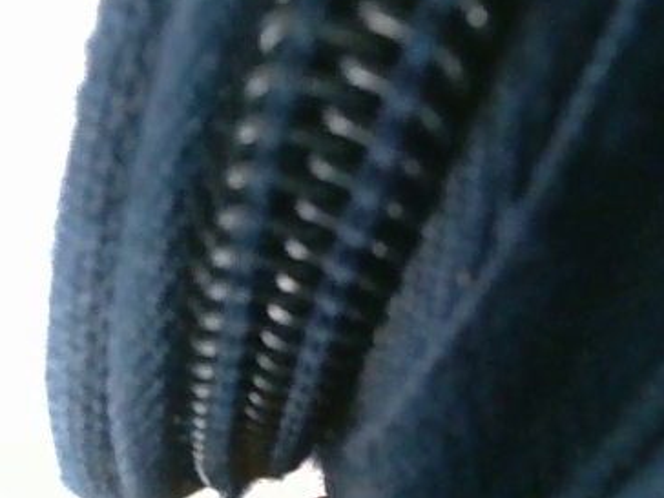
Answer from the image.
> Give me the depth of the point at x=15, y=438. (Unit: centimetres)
60.0 cm
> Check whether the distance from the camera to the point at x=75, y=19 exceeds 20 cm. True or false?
True
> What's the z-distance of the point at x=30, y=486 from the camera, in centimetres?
60.8 cm
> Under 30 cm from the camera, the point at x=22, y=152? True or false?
False
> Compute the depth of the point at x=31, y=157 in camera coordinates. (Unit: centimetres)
57.8 cm
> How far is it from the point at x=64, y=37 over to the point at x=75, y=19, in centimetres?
1.7 cm
